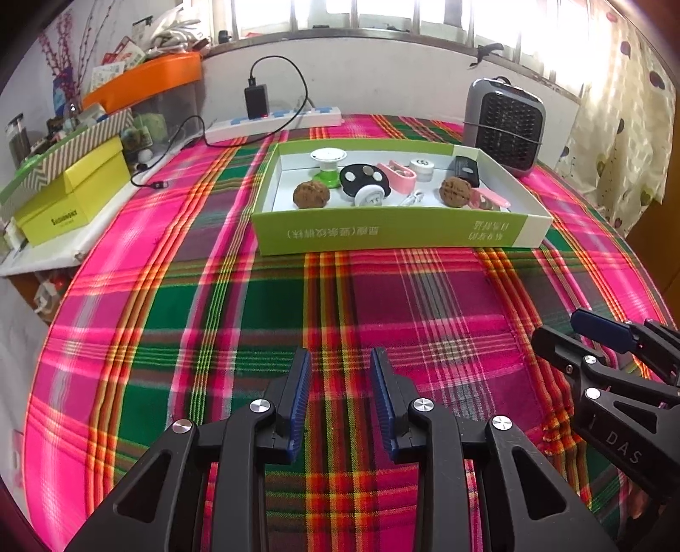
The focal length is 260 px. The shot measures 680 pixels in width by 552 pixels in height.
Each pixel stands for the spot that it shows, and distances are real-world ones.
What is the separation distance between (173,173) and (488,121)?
0.44m

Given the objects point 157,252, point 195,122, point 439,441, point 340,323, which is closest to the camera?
point 439,441

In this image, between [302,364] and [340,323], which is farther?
[340,323]

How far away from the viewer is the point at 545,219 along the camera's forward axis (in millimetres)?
163

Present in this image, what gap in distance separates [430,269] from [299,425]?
0.437 feet

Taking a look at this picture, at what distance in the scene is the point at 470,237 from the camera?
176 millimetres

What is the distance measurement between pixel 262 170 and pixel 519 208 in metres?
0.28

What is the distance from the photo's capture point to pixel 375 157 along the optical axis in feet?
0.86

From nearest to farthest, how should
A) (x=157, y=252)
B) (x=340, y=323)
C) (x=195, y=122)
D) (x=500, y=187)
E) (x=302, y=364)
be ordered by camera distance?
(x=302, y=364)
(x=340, y=323)
(x=157, y=252)
(x=500, y=187)
(x=195, y=122)

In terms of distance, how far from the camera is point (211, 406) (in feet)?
0.37

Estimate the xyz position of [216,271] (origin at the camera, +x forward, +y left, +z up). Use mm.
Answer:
(172, 87, 12)

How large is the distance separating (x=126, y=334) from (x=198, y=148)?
39.7cm

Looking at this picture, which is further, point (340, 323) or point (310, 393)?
point (340, 323)

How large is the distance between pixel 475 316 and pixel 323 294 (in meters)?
0.10

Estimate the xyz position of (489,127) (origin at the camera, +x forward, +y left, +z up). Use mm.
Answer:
(248, -191, 206)

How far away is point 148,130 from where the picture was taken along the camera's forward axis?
35.4 cm

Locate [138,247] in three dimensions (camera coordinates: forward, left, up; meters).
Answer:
(0.195, 0.192, 0.040)

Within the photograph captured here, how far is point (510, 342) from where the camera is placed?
5.22 inches

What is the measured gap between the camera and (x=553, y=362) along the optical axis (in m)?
0.10

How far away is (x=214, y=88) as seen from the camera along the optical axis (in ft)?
1.44

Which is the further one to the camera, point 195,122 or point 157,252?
point 195,122

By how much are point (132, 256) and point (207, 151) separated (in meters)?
0.26

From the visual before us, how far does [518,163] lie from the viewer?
267 millimetres
